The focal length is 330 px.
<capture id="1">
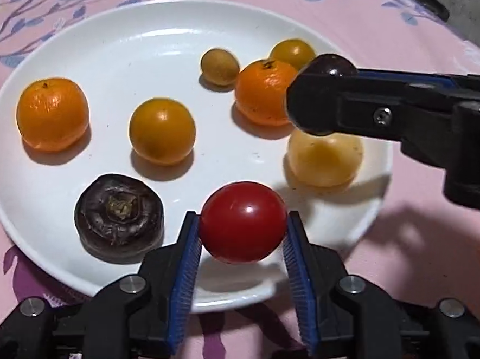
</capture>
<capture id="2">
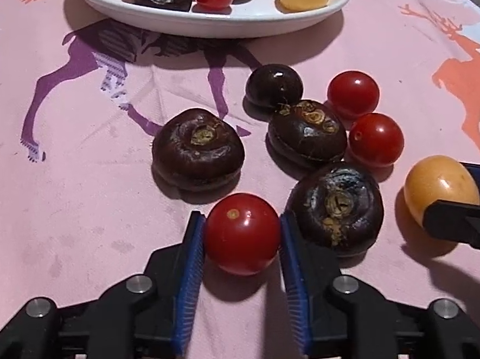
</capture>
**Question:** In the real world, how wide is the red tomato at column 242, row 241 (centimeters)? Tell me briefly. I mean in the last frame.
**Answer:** About 2.6 cm.

